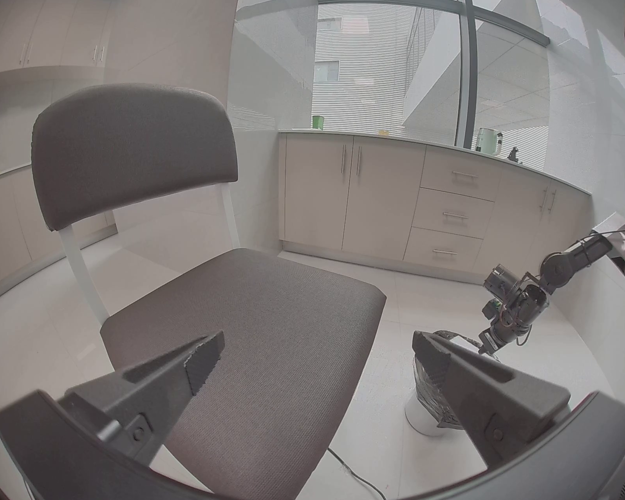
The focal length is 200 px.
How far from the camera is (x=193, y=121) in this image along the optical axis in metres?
0.308

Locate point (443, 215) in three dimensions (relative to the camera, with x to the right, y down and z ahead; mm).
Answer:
(707, -178, 970)

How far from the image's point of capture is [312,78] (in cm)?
121.1

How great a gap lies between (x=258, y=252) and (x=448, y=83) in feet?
5.683

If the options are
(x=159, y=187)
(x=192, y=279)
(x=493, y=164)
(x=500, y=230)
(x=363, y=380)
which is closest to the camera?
(x=159, y=187)

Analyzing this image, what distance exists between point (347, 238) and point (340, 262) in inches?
8.07

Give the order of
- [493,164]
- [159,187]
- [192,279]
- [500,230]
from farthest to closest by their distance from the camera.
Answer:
[500,230], [493,164], [192,279], [159,187]

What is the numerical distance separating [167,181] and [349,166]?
2.968 feet

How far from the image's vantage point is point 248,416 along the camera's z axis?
166 mm

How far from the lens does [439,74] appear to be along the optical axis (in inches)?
39.68

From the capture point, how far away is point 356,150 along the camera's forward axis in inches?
37.86

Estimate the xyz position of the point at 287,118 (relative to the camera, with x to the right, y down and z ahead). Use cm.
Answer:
(-15.1, -76.9, 104.8)

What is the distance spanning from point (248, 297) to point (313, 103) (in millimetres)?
1628

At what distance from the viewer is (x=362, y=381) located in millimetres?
625

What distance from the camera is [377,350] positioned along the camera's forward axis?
0.738m

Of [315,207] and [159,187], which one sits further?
[315,207]

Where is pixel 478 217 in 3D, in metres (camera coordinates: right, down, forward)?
(0.911, -0.164, 0.909)

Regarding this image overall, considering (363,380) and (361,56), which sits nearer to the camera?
(363,380)

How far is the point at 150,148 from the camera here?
0.821ft

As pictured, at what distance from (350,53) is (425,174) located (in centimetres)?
118.9

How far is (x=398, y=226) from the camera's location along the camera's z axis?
1.078 meters

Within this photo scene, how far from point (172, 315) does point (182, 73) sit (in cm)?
66.0
